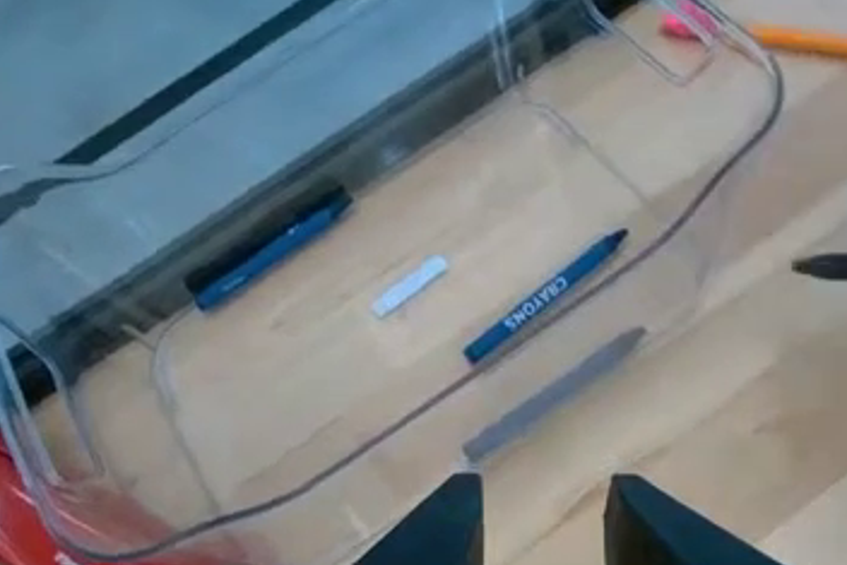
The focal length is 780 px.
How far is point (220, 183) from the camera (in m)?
0.377
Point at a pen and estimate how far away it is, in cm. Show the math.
Pixel: (316, 222)
Edges: (196, 304), (351, 198)
Size in the image = √((351 − 196)² + (304 − 198)²) = 188 px
Physical size ≈ 8.9 cm
Distance = focal length × physical size / size in the image = 780 × 8.9 / 188 = 36.9 cm
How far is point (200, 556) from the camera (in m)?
0.278
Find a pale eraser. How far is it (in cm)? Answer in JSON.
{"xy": [434, 263], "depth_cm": 35.6}
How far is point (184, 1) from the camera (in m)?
1.845
